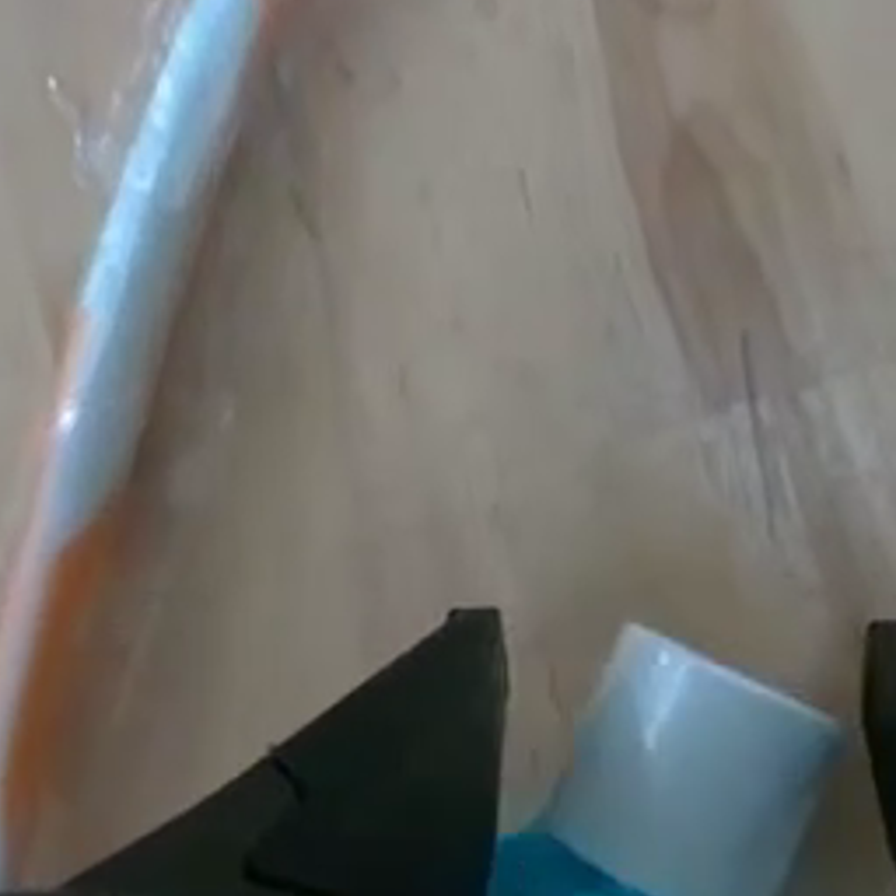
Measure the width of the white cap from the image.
2.2 centimetres.

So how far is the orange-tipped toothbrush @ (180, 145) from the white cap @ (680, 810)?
8.2 centimetres.

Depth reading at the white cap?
10.2 centimetres.

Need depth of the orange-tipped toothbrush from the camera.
11.5 centimetres.

